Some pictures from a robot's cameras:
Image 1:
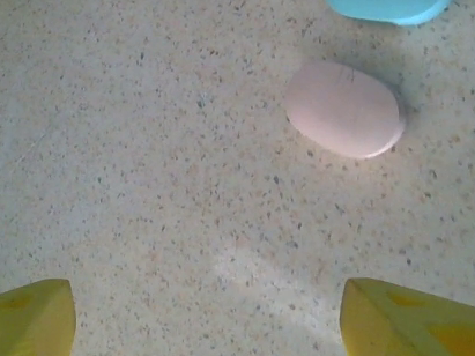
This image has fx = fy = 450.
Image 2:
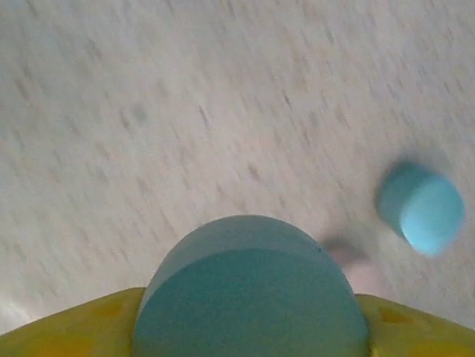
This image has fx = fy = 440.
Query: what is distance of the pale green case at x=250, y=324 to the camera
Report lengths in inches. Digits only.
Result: 2.6
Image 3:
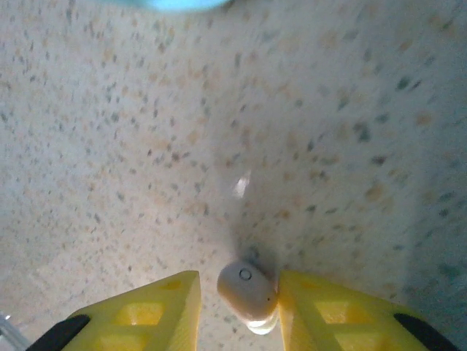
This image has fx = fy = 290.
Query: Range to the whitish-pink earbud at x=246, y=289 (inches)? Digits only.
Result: 3.6
